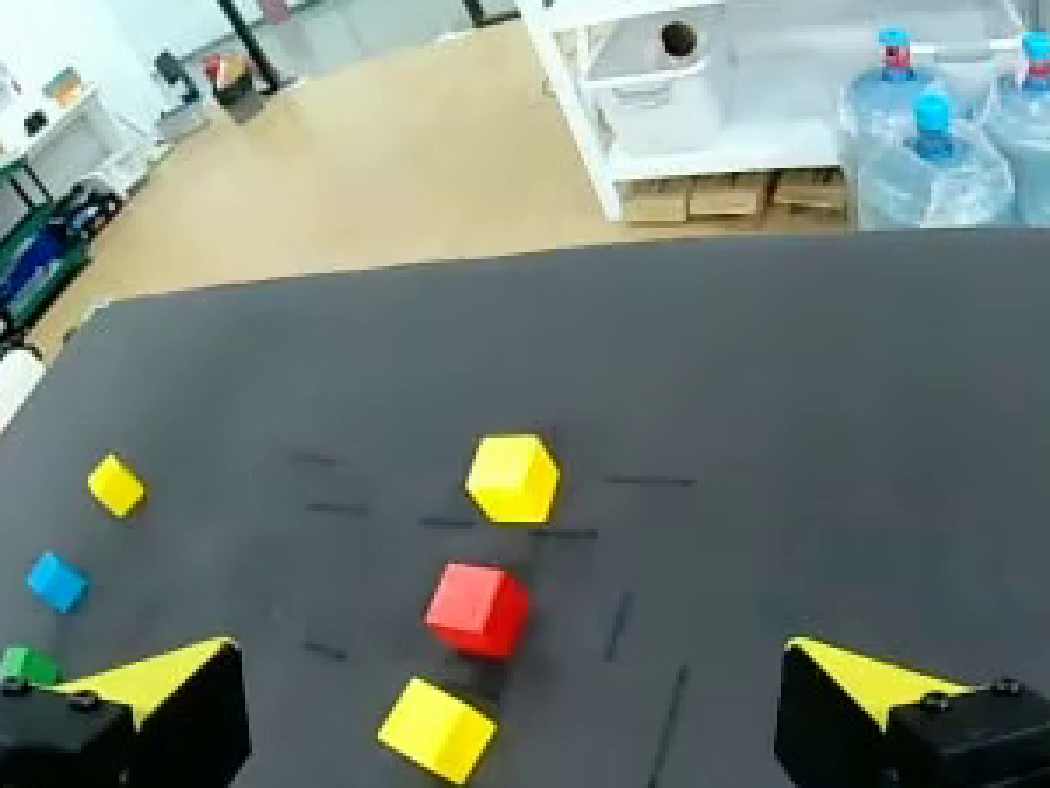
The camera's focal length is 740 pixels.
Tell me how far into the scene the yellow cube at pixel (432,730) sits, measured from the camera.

Roughly 26.6 centimeters

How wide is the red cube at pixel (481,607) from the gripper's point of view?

Roughly 3.9 centimeters

